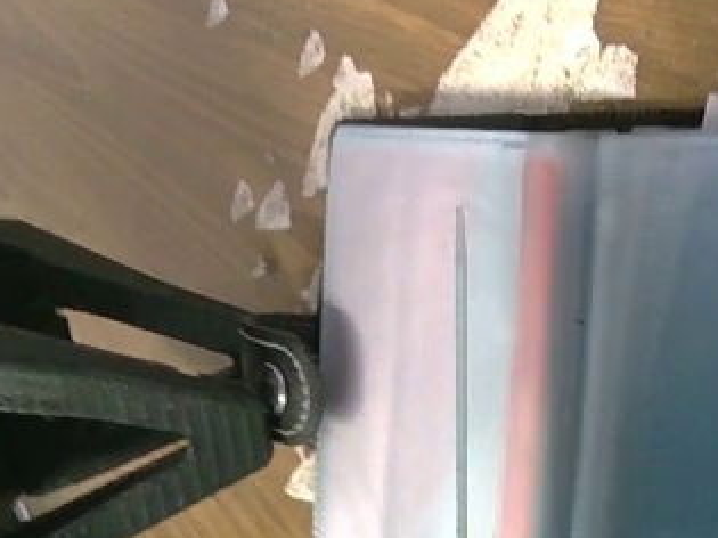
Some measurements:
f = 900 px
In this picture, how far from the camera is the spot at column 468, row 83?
0.159 m.
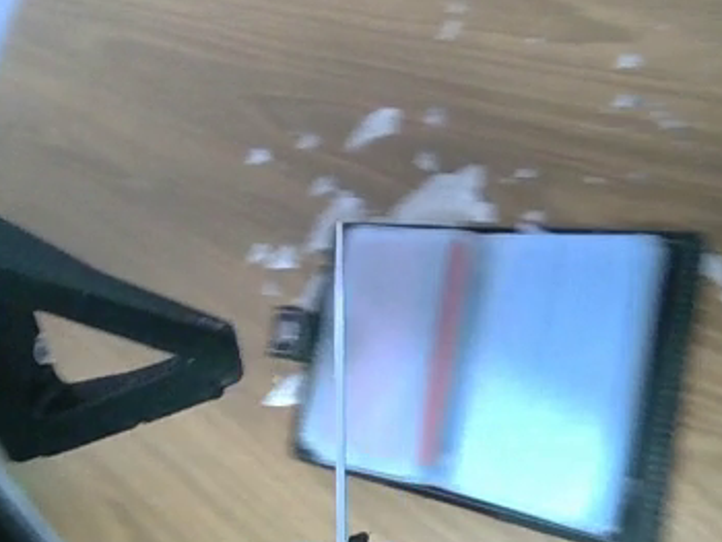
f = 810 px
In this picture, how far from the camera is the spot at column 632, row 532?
0.247 m.
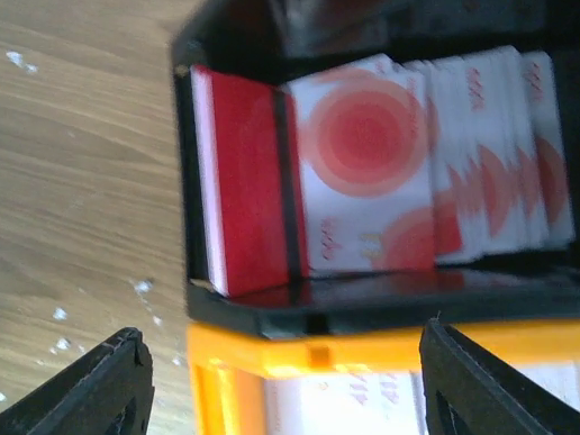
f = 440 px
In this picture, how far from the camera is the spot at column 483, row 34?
0.183 m.
